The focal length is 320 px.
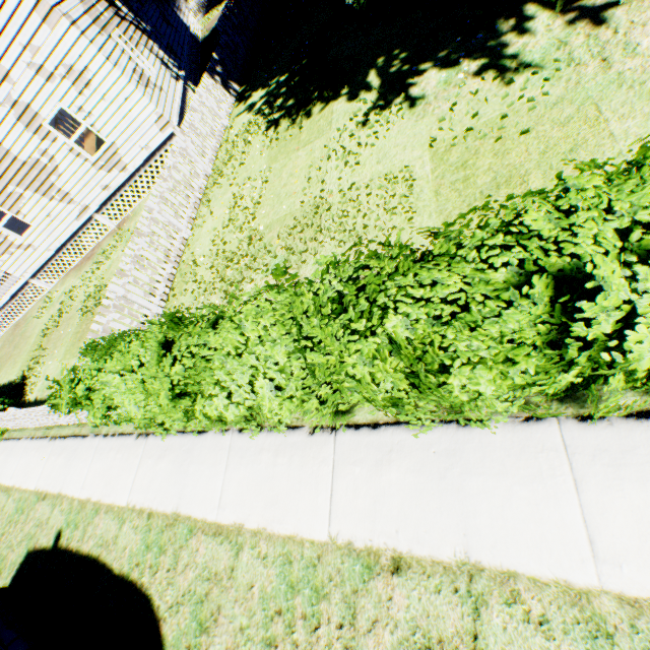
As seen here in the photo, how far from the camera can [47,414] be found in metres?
6.92

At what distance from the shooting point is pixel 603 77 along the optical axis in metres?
4.04

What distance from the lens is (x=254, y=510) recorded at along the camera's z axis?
4.04 m

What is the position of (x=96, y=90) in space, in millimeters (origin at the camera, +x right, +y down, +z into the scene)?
(-7186, -7378, 10242)

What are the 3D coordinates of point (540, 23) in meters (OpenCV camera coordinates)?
(3.35, -4.67, 5.04)

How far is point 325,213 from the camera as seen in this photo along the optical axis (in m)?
5.91

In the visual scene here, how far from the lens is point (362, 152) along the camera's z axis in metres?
6.19

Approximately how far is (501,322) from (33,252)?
1825 cm

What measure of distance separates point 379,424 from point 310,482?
3.54 feet

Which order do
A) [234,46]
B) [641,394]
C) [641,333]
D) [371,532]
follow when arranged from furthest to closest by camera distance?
[234,46] → [371,532] → [641,394] → [641,333]

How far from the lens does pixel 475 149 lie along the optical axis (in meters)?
4.68

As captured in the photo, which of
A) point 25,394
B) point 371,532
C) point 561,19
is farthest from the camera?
point 25,394

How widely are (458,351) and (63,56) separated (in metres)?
13.9

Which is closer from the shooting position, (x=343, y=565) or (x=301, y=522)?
(x=343, y=565)

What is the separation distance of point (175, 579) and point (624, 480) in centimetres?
504

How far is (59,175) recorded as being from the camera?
11.8 m

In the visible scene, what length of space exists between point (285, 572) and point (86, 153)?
14319mm

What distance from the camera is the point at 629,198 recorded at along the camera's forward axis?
1696mm

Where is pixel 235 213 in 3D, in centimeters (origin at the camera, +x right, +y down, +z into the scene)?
(-223, -276, 806)

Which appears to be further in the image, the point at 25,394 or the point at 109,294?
the point at 25,394

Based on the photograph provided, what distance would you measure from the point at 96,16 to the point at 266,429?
48.0 feet

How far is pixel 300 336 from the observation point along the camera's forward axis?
8.11 feet

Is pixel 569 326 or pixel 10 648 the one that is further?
pixel 10 648
